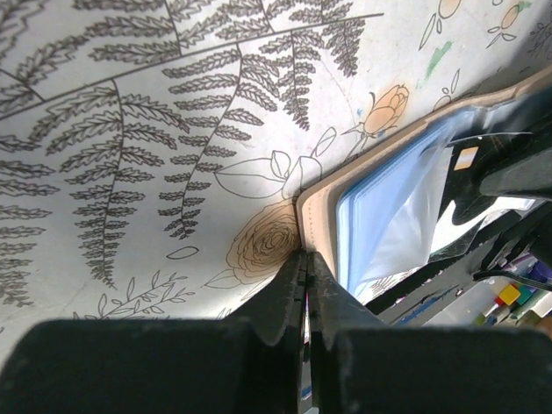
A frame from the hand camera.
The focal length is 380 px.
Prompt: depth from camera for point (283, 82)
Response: The depth is 9.1 cm.

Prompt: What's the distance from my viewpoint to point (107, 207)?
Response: I'd say 8.7 cm.

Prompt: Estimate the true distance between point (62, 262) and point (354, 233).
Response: Straight line: 9.8 cm.

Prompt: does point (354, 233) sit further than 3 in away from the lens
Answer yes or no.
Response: yes

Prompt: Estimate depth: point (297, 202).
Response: Estimated at 12.4 cm.

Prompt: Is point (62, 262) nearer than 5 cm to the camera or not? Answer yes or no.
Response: no

